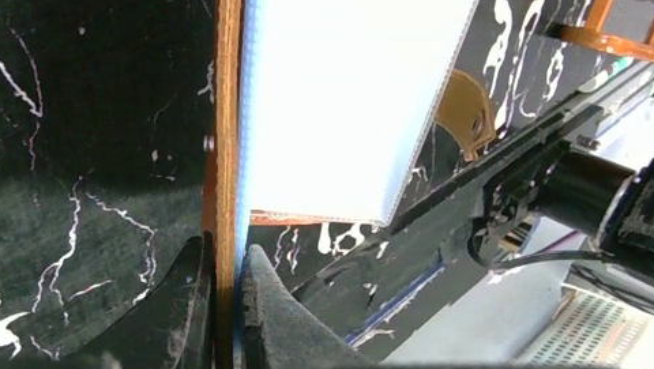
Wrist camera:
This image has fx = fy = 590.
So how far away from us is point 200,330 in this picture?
88mm
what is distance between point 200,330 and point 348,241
244mm
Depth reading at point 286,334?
86mm
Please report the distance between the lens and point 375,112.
173mm
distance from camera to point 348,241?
330mm
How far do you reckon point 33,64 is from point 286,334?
111mm
